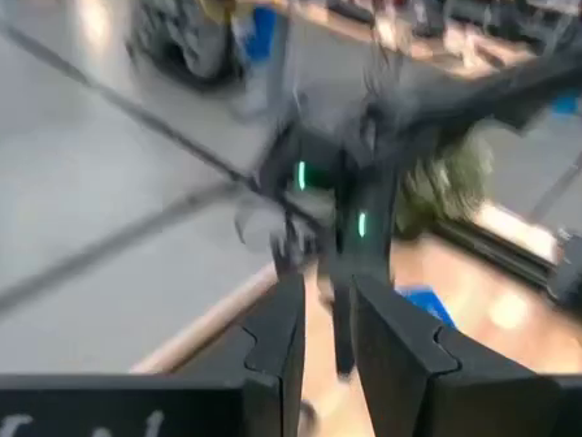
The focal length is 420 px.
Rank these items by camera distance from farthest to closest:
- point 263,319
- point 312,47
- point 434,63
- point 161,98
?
point 312,47
point 161,98
point 434,63
point 263,319

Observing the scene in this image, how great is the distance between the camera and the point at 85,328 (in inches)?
58.96

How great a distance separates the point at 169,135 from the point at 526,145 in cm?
257.3

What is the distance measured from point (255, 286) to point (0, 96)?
9.542 ft

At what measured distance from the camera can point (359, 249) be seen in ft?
1.210

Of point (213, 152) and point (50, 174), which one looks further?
point (213, 152)

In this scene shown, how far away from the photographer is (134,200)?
2102 millimetres

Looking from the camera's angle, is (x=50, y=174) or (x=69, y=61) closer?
(x=50, y=174)

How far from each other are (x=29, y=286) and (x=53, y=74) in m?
2.089

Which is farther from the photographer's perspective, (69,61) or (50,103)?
(69,61)

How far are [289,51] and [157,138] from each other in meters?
1.091

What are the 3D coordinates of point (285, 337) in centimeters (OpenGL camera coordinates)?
(-0.1, -2.0, -7.0)

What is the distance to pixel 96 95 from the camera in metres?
2.907

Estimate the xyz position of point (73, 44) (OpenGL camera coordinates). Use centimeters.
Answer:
(-183.7, 146.5, -352.6)

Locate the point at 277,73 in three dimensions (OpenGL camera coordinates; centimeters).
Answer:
(-9.8, 103.7, -301.2)

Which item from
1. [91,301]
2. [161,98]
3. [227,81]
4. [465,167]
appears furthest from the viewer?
[227,81]

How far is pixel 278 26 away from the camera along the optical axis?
9.160 feet

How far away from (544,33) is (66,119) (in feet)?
13.495

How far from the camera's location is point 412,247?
2.406 ft

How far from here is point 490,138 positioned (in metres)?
3.150

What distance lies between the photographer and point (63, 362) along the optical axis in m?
1.385

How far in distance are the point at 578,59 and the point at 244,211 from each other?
1844 millimetres

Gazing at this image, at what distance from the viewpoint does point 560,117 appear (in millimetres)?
3650
